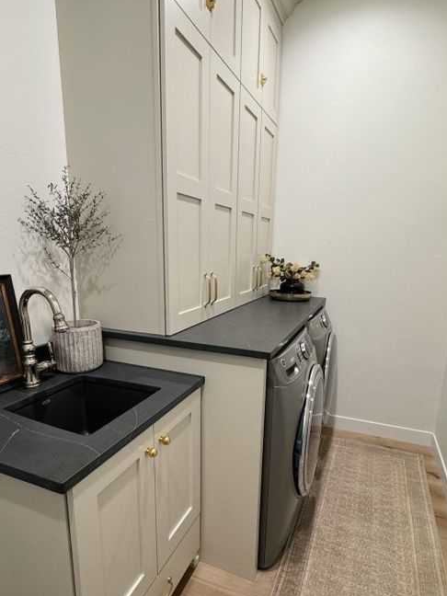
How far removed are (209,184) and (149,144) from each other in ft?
1.22

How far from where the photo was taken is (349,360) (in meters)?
2.56

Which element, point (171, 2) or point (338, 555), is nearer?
point (171, 2)

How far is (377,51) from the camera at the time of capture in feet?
7.68

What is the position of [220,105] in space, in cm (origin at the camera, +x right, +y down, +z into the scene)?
(-2, -86, 172)

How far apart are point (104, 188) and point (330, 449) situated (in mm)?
2074

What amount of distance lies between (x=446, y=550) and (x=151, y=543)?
137 cm

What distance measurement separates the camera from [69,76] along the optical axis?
1435 millimetres

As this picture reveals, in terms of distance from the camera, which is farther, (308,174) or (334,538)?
(308,174)

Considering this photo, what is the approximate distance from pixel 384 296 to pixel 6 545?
2355 millimetres

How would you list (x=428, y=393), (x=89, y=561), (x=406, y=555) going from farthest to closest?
(x=428, y=393), (x=406, y=555), (x=89, y=561)

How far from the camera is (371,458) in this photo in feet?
7.41

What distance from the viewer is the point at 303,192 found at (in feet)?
8.47

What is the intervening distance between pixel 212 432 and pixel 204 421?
53 millimetres

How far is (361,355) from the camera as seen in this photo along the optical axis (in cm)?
253

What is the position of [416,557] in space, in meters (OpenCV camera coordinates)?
(0.85, 1.15, 1.51)

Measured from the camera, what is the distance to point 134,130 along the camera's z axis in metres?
1.35

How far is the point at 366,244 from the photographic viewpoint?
246cm

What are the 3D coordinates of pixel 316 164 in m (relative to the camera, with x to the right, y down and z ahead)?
(0.62, -0.88, 2.54)

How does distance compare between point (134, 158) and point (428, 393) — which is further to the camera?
point (428, 393)

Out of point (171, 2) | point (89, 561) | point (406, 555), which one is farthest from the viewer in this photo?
point (406, 555)

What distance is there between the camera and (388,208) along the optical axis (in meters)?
2.39

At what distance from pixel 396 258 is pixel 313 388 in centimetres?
128
